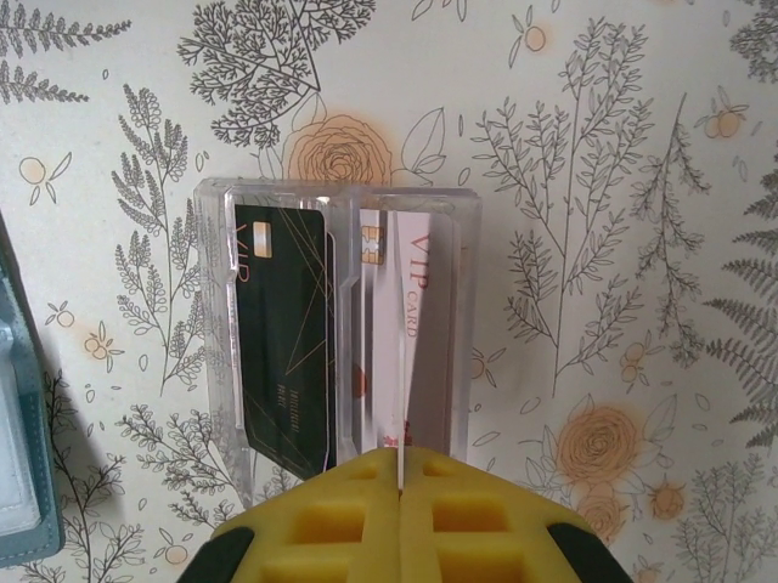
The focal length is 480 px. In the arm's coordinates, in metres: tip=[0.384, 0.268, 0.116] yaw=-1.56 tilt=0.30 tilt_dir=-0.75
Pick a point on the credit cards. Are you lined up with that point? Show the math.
Credit cards: pixel (286, 329)
Where the gripper would land: (360, 372)
Gap right in the image ≈ -0.021 m
Gap up in the image ≈ 0.011 m
Image right, in the arm's axes = (cos(yaw), sin(yaw)) = (cos(-1.56), sin(-1.56)) = (0.011, -1.000)
Image up, in the arm's axes = (-sin(yaw), cos(yaw)) = (1.000, 0.011)
Move = gap right × image right + gap up × image up = -0.021 × (0.011, -1.000) + 0.011 × (1.000, 0.011) = (0.011, 0.021) m
New position = tip + move = (0.384, 0.268) + (0.011, 0.021) = (0.395, 0.289) m
Distance to move = √(0.011² + 0.021²) = 0.024 m
Lined up (within 0.02 m)? 0.024 ≥ 0.02, so no
